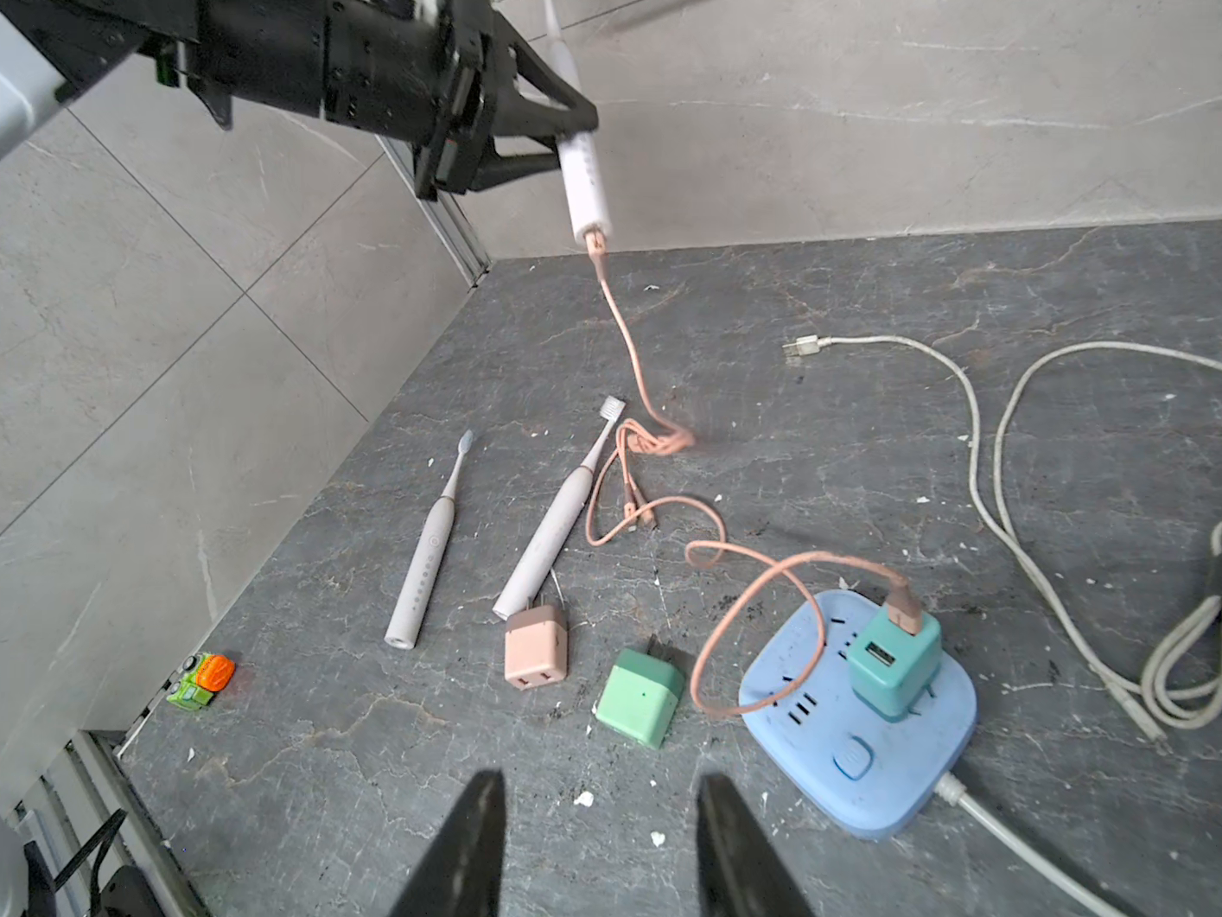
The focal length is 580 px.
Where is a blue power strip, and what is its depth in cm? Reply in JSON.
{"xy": [864, 765], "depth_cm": 28.0}
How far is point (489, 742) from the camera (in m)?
0.405
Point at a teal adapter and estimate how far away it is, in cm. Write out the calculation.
Location: (893, 661)
Opposite edges: (859, 633), (929, 682)
Size in pixels = √((929 − 859)² + (682 − 633)²) = 85 px
Actual size ≈ 3.7 cm
Distance = focal length × actual size / size in pixels = 580 × 3.7 / 85 = 25.2 cm
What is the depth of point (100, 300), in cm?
56.8
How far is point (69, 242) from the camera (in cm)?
54.2
